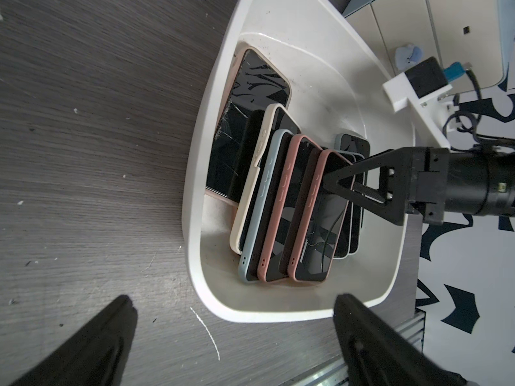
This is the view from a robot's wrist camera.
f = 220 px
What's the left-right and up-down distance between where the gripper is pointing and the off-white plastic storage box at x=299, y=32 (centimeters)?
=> right: 7.6, up: 12.2
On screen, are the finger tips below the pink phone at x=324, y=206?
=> yes
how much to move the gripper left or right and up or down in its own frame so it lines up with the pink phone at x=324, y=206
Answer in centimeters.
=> right: 11.2, down: 4.8
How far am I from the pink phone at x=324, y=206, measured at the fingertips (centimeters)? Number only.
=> 19.7
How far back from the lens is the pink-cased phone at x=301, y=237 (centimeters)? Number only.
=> 23.2
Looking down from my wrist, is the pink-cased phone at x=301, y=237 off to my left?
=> no
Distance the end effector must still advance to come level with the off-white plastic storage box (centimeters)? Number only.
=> 22.1
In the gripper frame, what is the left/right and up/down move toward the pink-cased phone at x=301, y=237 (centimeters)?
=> right: 7.6, down: 6.3
